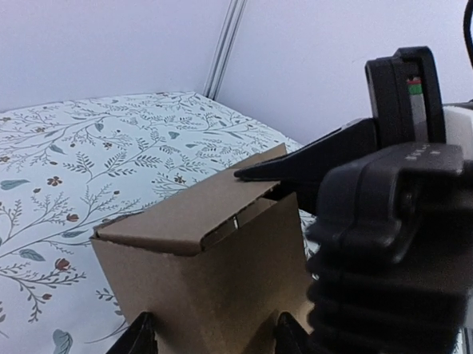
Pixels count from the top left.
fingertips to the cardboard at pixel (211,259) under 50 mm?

yes

